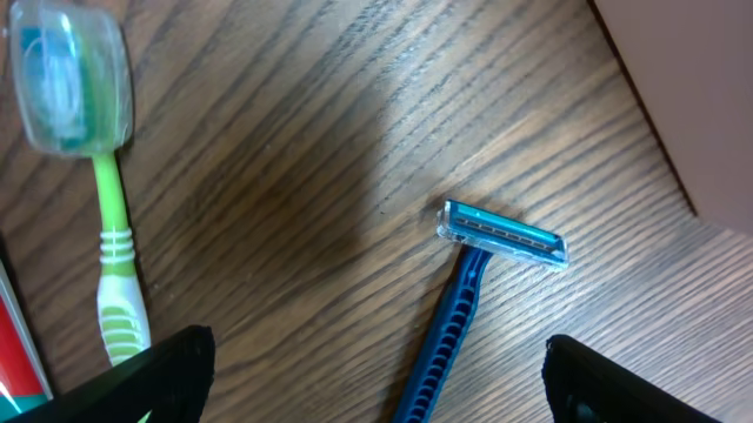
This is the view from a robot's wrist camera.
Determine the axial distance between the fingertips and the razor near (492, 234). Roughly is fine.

3 centimeters ahead.

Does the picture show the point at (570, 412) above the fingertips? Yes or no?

No.

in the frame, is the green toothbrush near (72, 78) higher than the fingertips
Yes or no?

Yes.

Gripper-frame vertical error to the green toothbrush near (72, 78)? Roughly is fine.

The up/down offset of the green toothbrush near (72, 78) from the tool axis, in the gripper's own frame, is 6 centimeters up.

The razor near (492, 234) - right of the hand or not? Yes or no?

Yes.

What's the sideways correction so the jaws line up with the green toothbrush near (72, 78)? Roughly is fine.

Roughly 7 centimeters to the left for the green toothbrush near (72, 78).

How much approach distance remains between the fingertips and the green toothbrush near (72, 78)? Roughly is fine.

Looks like 2 centimeters.

